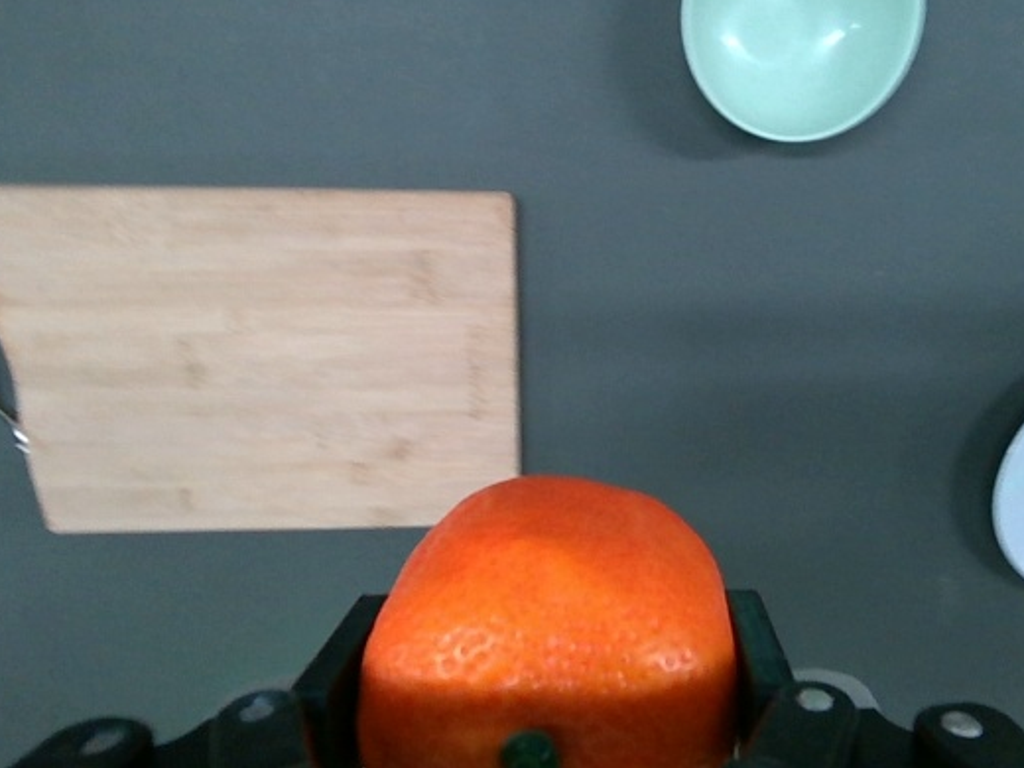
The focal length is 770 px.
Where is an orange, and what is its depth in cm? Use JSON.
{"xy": [548, 664], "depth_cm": 11.5}
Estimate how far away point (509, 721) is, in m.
0.115
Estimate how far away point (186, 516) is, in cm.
53.9
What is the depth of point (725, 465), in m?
0.574
